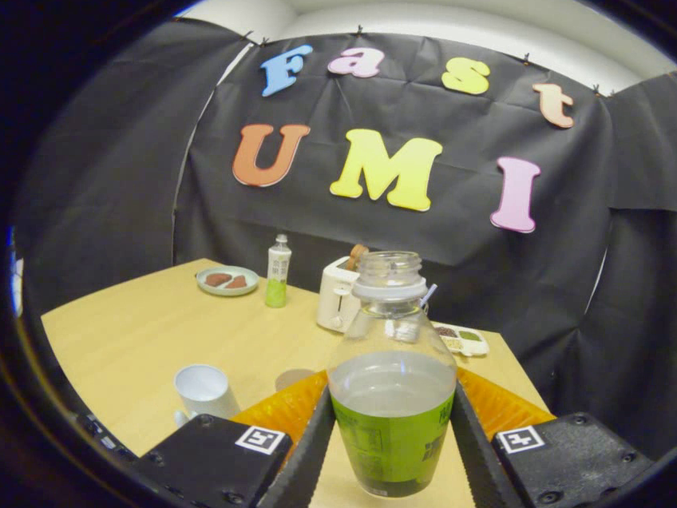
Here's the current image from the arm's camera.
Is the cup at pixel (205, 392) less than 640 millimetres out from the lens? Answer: Yes.
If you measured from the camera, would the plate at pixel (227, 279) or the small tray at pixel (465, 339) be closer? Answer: Pretty sure it's the small tray.
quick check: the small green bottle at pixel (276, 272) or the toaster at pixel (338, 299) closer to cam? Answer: The closer one is the toaster.
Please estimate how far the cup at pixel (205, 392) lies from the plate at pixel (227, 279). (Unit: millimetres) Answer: Approximately 592 millimetres.
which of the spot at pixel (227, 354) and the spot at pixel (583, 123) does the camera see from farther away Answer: I'd go with the spot at pixel (583, 123).
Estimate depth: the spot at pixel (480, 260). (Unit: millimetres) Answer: Its depth is about 746 millimetres.
